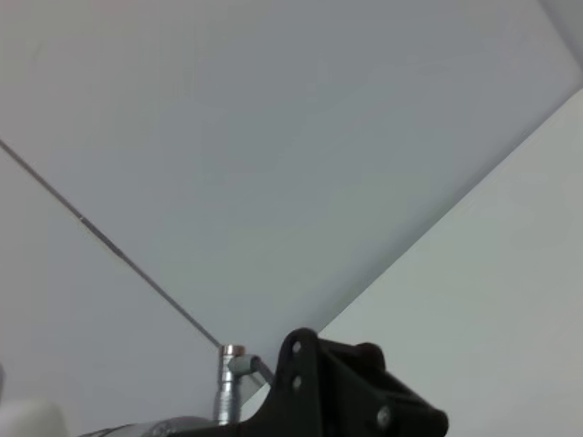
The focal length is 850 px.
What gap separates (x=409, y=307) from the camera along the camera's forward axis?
682mm

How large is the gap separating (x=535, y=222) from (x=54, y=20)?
0.383 meters

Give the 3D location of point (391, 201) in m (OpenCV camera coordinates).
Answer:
(0.086, -0.015, 0.732)

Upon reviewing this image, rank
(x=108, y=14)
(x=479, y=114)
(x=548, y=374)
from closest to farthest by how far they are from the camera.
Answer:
(x=548, y=374)
(x=108, y=14)
(x=479, y=114)

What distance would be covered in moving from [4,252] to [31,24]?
165 mm

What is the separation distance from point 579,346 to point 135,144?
348mm

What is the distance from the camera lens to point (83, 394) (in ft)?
2.247

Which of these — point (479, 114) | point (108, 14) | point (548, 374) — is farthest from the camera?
point (479, 114)

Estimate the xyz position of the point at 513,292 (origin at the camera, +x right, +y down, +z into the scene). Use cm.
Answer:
(16.0, 5.4, 60.7)

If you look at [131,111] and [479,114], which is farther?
[479,114]

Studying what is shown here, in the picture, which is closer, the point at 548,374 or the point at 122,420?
the point at 548,374

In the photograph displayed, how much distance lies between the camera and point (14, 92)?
60.9cm

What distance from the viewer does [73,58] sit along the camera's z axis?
2.020 feet

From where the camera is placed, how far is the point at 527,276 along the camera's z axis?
0.611 metres

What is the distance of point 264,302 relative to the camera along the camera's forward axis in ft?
2.354

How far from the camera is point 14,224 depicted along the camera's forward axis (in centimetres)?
63.3

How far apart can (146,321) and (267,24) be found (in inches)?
9.92

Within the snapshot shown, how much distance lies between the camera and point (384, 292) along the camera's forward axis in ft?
2.370

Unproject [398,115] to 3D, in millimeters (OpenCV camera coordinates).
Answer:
(89, -86, 712)

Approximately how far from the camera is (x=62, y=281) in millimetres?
656

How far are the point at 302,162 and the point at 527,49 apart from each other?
22.2 cm

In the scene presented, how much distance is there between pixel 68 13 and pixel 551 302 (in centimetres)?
38.8
